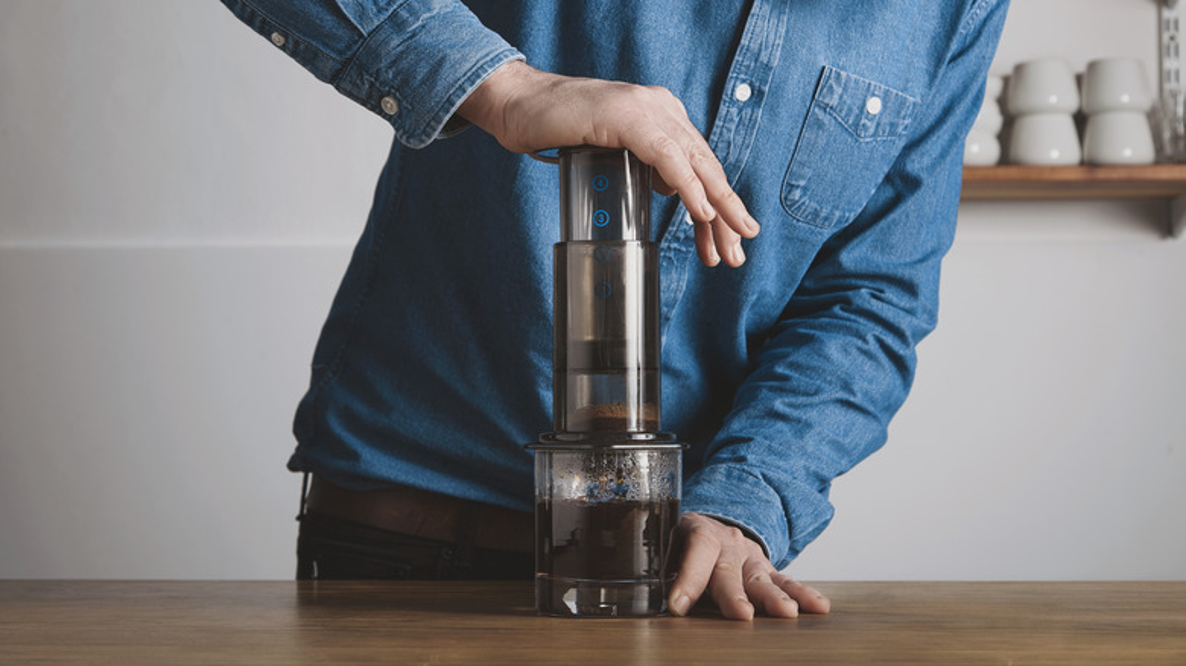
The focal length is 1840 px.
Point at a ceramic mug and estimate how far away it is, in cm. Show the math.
Location: (1045, 140)
Edges: (1010, 139), (1078, 142)
Span in the image = √((1078 - 1010)² + (142 - 139)²) = 68 px
Actual span ≈ 8.0 cm
Distance from the camera = focal length · actual span / span in the image = 1840 · 8.0 / 68 = 216.5 cm
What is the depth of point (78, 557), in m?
2.281
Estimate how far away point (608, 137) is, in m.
0.982
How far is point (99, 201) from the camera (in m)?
2.300
